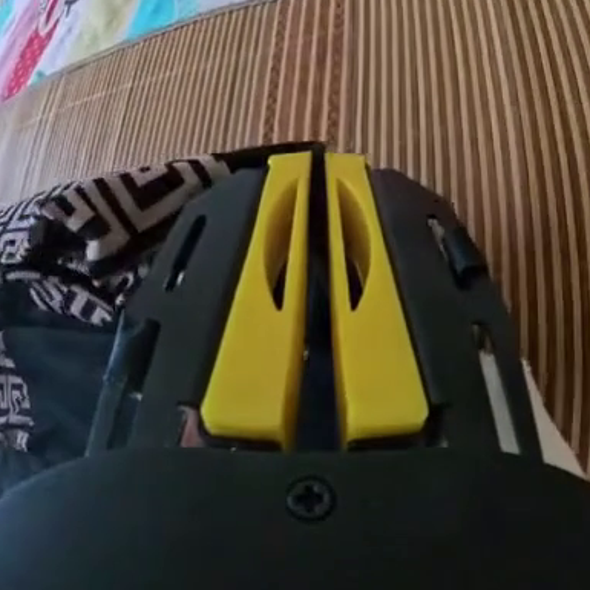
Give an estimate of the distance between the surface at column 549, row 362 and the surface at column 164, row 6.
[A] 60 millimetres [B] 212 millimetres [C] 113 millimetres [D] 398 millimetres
D
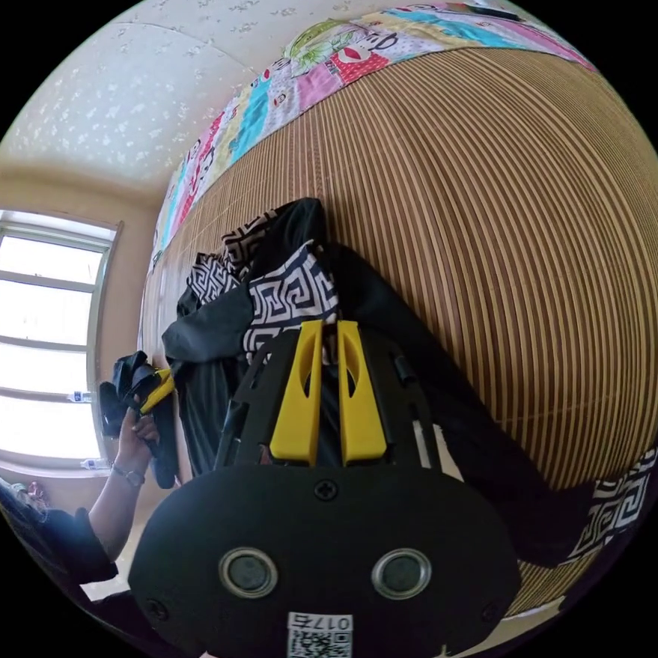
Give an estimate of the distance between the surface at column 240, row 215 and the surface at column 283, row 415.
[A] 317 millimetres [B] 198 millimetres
A
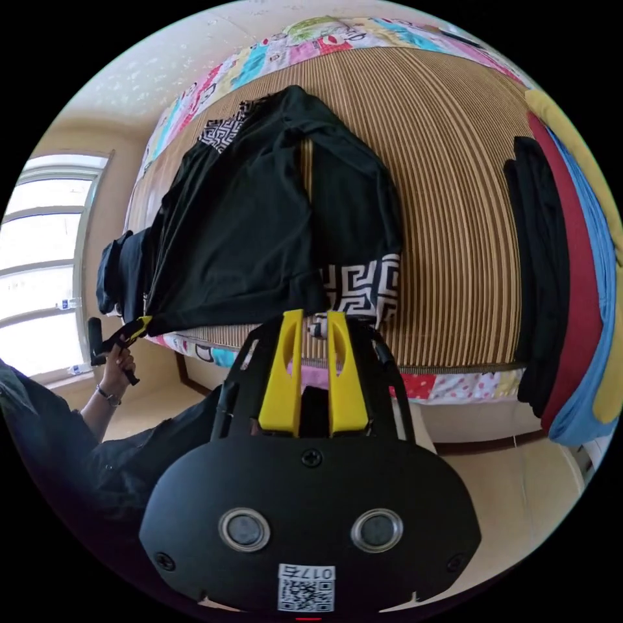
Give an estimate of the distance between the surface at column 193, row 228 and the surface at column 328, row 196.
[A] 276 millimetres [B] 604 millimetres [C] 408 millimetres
A
